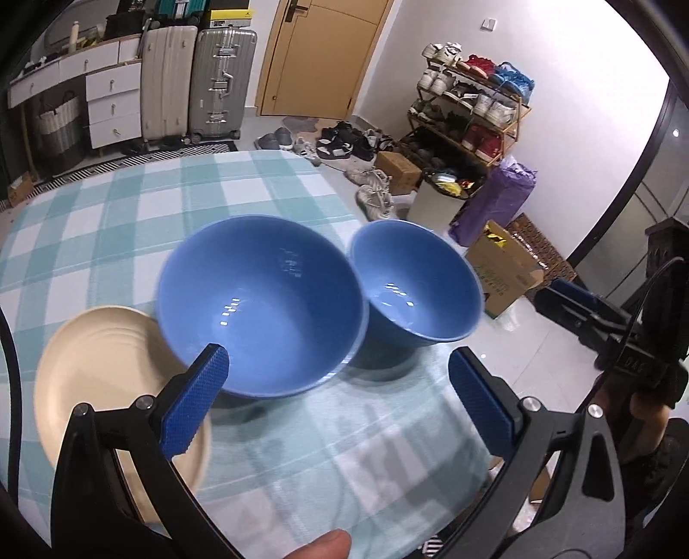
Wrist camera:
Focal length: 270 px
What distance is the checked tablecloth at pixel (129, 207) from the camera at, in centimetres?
38.3
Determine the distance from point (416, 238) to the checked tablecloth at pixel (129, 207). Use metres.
0.536
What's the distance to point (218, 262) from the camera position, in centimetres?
28.8
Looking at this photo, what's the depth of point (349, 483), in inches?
9.2
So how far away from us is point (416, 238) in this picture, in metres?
0.411
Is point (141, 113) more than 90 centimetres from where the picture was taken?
Yes.
